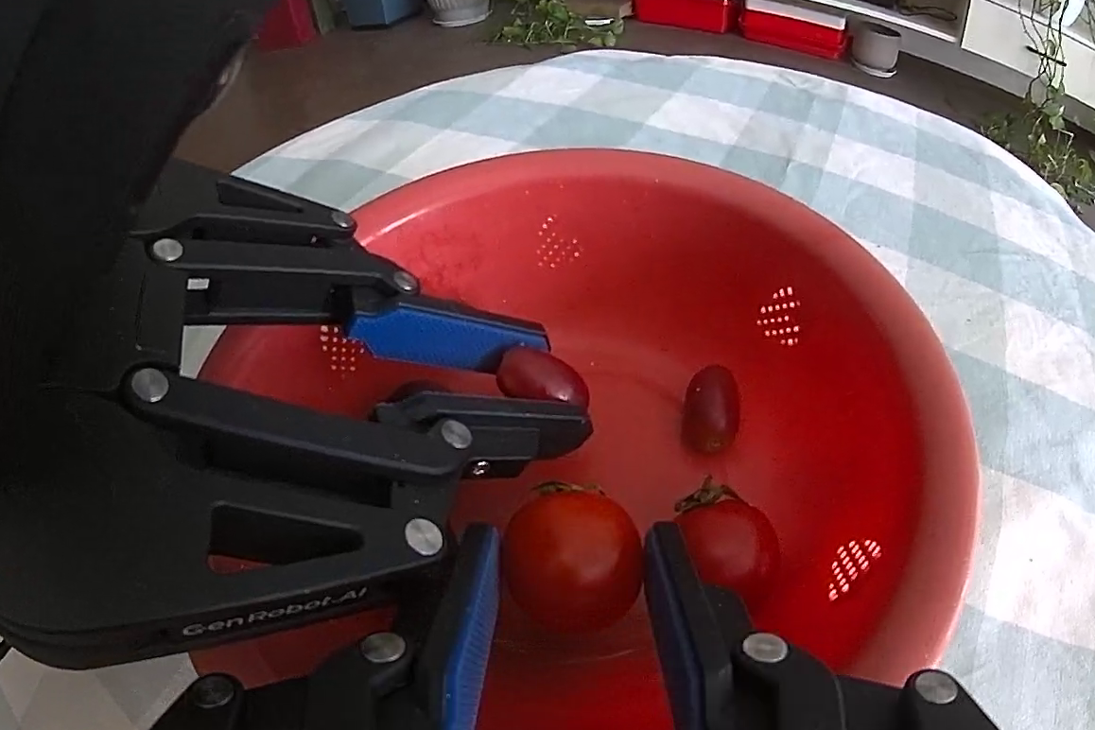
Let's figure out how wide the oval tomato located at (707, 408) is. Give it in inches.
0.7 inches
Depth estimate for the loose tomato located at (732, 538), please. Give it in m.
0.134 metres
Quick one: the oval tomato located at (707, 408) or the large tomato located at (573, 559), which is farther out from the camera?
The oval tomato
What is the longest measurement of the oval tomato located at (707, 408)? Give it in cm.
2.8 centimetres
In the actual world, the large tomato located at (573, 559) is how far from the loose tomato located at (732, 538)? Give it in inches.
1.7 inches
